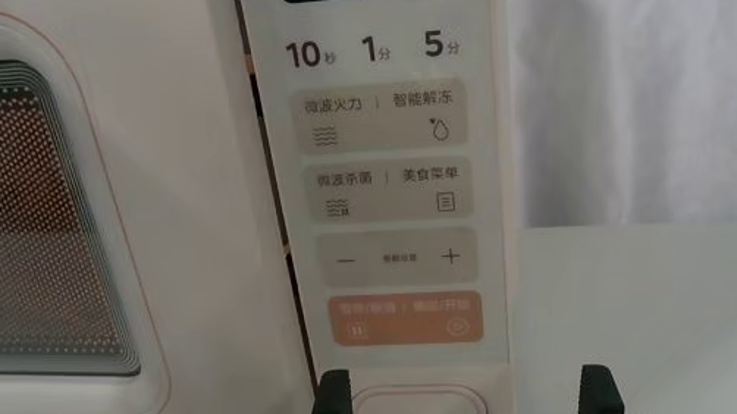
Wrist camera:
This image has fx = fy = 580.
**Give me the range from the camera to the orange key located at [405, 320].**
222 millimeters

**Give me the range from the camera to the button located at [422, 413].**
239 millimeters

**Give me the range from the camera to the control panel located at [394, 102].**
191 millimeters

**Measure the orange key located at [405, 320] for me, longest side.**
59 millimeters

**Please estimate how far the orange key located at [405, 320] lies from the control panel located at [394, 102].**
85 millimeters

